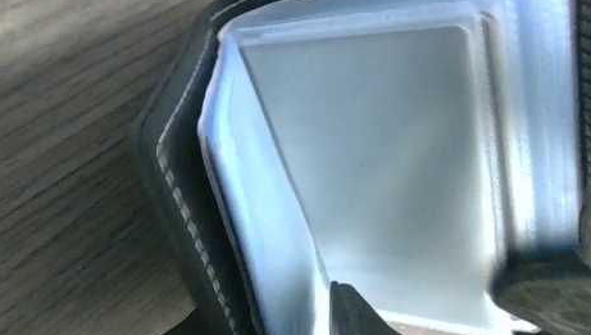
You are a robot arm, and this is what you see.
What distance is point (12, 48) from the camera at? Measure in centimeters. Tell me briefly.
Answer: The estimated depth of point (12, 48) from the camera is 10.5 cm.
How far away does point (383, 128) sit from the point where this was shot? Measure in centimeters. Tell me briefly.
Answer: The camera is separated from point (383, 128) by 11.5 cm.
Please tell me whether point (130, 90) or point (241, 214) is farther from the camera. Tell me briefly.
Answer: Of point (130, 90) and point (241, 214), the more distant from the viewpoint is point (130, 90).
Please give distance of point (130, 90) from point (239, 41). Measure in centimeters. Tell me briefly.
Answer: The straight-line distance between point (130, 90) and point (239, 41) is 3.1 cm.
